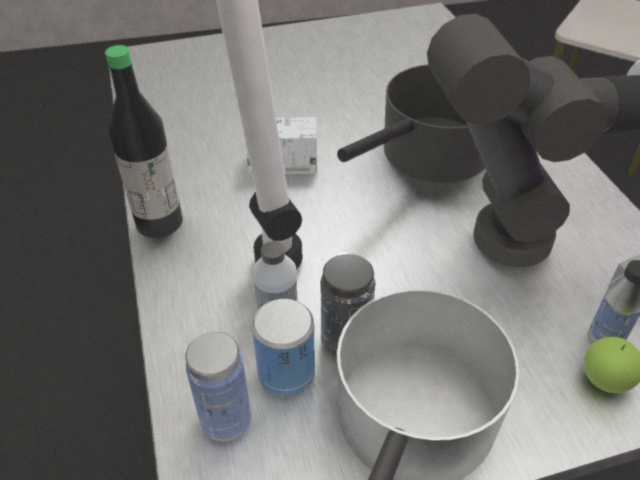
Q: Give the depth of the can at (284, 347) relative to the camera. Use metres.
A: 0.742m.
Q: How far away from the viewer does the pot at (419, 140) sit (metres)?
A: 1.064m.
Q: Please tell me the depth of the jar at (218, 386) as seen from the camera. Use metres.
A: 0.687m.
